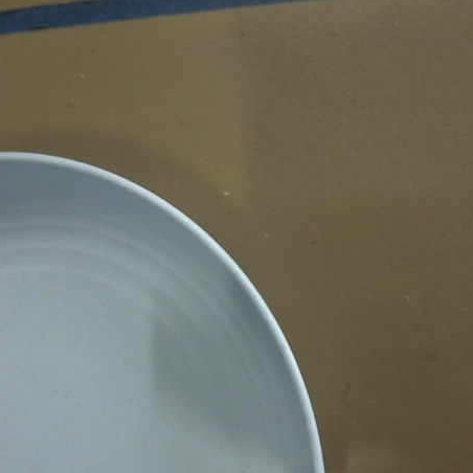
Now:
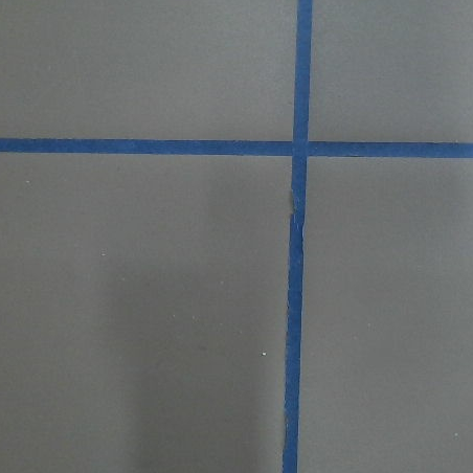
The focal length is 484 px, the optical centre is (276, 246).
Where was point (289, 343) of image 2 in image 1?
out of view
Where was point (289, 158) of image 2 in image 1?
out of view
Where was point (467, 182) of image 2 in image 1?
out of view
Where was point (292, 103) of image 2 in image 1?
out of view
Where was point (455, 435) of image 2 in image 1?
out of view
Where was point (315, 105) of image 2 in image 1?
out of view
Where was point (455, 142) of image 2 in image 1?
out of view
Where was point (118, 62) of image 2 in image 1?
out of view
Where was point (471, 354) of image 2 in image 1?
out of view
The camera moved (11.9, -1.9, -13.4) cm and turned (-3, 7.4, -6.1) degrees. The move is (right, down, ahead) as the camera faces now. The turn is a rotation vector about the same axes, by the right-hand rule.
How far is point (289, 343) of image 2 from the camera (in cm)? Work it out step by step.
Match in image 1: out of view, so can't triangulate
Depth by eye ≈ 33.3 cm
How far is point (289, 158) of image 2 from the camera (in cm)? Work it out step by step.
Match in image 1: out of view, so can't triangulate
Depth by eye ≈ 33.5 cm
